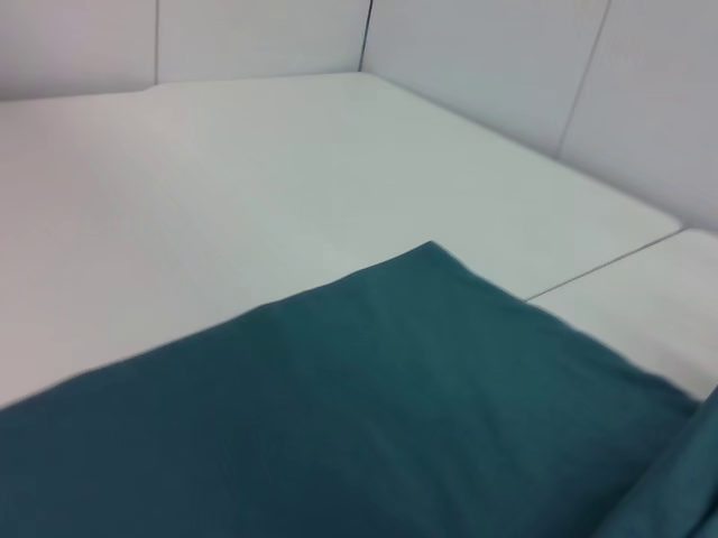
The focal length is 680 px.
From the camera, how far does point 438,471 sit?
0.414 meters

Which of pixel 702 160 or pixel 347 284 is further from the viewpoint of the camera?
pixel 702 160

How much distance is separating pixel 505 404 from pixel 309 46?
767 mm

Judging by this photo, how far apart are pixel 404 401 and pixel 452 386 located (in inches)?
1.69

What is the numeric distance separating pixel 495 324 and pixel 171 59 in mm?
605

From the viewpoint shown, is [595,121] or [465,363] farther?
[595,121]

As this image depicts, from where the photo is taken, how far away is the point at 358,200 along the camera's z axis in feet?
2.397

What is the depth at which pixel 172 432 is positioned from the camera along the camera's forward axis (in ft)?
1.333

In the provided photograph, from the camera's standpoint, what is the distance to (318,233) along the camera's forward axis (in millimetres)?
649

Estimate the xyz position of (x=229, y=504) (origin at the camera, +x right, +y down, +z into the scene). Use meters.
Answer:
(-0.066, 0.125, 0.369)

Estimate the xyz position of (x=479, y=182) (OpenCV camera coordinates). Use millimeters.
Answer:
(156, -111, 836)

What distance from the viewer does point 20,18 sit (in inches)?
30.14

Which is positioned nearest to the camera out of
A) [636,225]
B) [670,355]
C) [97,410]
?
[97,410]

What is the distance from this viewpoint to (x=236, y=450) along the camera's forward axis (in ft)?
1.320

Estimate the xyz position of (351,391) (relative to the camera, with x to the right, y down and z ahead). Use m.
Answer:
(0.000, 0.081, 0.463)

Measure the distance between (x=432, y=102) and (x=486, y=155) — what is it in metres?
0.210

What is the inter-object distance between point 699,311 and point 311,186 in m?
0.402

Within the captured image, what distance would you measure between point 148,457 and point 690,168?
2.356 ft

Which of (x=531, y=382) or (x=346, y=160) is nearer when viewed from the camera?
(x=531, y=382)

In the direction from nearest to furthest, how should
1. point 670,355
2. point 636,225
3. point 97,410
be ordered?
point 97,410 < point 670,355 < point 636,225

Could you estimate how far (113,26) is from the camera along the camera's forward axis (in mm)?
843

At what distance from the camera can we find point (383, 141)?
2.950 feet

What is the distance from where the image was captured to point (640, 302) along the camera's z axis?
2.109 ft
